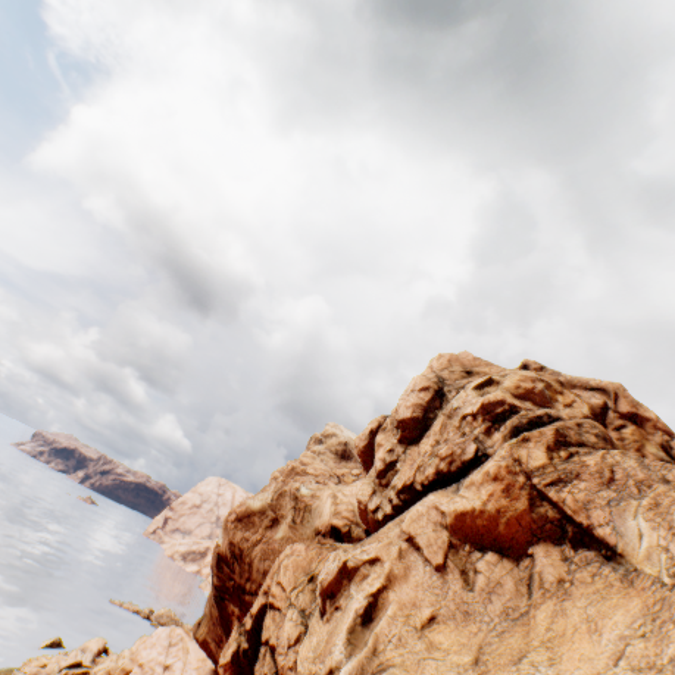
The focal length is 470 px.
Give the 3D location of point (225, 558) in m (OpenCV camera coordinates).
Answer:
(-8.74, 16.75, 37.30)

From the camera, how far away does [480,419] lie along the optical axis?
24500mm

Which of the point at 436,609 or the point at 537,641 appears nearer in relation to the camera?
the point at 537,641

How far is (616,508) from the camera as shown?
70.6 feet

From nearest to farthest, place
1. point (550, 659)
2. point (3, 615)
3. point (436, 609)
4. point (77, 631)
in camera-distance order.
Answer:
point (550, 659) → point (436, 609) → point (3, 615) → point (77, 631)

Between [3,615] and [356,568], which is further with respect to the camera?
[3,615]

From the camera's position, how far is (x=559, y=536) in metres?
21.2

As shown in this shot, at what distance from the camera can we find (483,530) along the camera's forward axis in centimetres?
2109

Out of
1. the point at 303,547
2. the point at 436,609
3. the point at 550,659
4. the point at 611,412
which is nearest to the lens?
the point at 550,659

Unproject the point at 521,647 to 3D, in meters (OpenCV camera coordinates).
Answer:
(6.15, 10.51, 17.81)

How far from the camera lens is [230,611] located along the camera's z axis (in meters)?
37.0

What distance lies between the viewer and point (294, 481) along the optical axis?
37.8m

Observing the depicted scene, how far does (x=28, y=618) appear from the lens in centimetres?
6209

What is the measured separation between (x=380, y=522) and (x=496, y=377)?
987 cm

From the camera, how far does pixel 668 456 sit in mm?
28979

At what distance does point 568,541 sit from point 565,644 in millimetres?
4484

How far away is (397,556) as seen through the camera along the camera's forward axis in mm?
20269

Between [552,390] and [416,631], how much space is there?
48.3 feet

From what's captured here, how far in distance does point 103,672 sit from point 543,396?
1829 inches

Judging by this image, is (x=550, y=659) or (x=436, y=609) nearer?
(x=550, y=659)

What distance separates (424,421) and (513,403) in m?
4.59

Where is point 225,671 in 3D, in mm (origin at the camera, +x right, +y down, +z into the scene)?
(-5482, 15845, 23850)

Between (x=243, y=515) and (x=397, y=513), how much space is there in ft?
57.1
